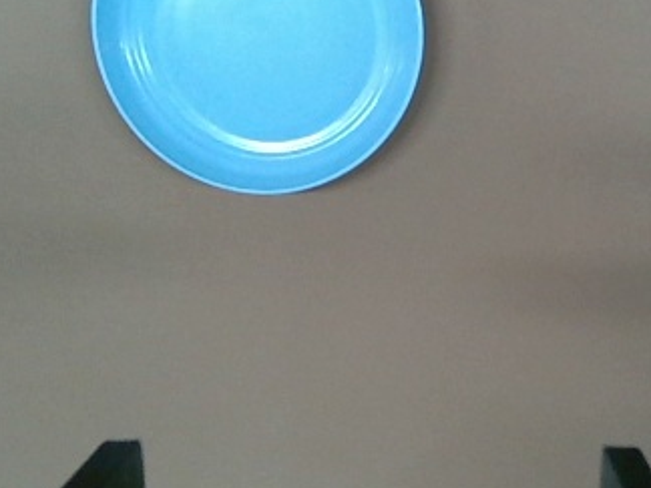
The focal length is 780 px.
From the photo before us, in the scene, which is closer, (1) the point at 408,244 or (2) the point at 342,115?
(2) the point at 342,115

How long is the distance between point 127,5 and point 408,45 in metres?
0.173

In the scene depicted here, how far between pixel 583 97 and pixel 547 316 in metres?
0.152

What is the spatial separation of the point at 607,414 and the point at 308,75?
12.41 inches

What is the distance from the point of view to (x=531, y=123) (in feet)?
1.585

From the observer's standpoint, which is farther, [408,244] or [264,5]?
[408,244]

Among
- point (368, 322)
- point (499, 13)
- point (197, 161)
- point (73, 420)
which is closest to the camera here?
point (499, 13)

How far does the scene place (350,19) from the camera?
471 mm

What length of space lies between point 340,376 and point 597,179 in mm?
225

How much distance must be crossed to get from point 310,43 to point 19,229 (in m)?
0.239

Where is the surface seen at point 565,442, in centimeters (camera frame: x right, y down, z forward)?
(17.3, 14.3, 55.3)

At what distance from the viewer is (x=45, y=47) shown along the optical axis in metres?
0.513

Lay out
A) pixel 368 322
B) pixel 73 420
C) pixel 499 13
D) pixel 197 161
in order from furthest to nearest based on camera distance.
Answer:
1. pixel 73 420
2. pixel 368 322
3. pixel 197 161
4. pixel 499 13

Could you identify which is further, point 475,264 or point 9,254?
point 9,254

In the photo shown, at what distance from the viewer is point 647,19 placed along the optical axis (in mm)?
451

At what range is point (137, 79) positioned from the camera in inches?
19.48

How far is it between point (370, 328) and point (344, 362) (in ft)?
0.106

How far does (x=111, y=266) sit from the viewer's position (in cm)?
55.6

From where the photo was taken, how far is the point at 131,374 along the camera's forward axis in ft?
1.908

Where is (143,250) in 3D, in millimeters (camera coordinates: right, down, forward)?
(-121, 3, 549)

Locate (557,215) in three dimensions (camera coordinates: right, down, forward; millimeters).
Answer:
(153, -18, 500)

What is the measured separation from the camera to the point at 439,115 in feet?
1.607

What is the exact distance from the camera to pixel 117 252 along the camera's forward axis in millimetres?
553
